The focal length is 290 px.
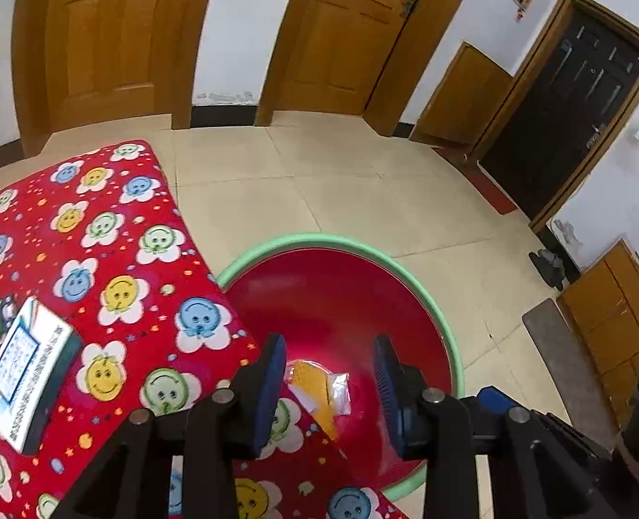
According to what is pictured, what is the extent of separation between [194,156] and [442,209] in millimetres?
1275

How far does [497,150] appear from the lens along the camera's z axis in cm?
206.0

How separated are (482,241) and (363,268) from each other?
4.607 ft

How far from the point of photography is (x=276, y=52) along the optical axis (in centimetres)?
113.6

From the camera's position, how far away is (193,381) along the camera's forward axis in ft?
0.468

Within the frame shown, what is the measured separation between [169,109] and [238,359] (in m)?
1.629

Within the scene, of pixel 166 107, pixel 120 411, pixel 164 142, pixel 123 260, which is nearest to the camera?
pixel 120 411

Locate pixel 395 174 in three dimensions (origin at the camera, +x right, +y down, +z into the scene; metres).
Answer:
(0.425, -0.479, 1.548)

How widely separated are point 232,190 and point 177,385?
1.036 m

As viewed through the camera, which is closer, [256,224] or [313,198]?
[256,224]

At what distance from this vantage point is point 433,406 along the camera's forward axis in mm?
69

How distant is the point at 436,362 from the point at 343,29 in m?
1.809

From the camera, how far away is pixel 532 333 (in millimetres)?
1078

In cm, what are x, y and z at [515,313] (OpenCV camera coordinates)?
(92.3, 24.9, 112.9)

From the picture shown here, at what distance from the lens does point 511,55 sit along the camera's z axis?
4.774 feet

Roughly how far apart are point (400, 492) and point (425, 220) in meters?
1.332

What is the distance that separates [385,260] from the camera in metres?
0.287

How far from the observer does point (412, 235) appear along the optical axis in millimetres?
1233

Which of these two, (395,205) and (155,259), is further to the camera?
(395,205)

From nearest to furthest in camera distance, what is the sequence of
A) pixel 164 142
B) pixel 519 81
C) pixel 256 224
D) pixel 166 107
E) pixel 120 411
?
pixel 120 411, pixel 256 224, pixel 164 142, pixel 166 107, pixel 519 81

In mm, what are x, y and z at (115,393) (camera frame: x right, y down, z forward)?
(-117, 74, 121)

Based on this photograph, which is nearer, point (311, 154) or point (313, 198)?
point (313, 198)

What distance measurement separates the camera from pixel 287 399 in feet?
0.509
